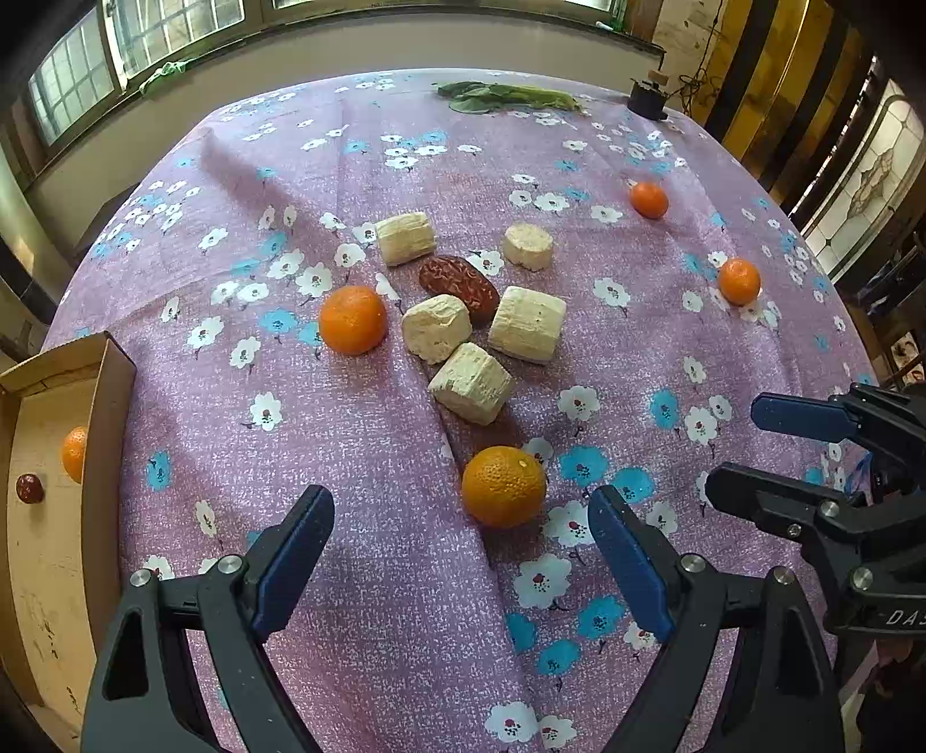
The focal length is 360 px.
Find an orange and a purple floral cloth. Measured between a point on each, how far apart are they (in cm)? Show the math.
Orange: pixel (503, 482), depth ≈ 12.5 cm
Purple floral cloth: pixel (435, 633), depth ≈ 10.8 cm
Offset in the image plane ≈ 6.1 cm
Depth offset = 12.5 − 10.8 = 1.7 cm
Straight-line distance = √(offset in the image plane² + depth offset²) = √(6.1² + 1.7²) = 6.3 cm
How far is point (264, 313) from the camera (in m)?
0.18
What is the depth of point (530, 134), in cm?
29.8
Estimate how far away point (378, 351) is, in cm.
17.2
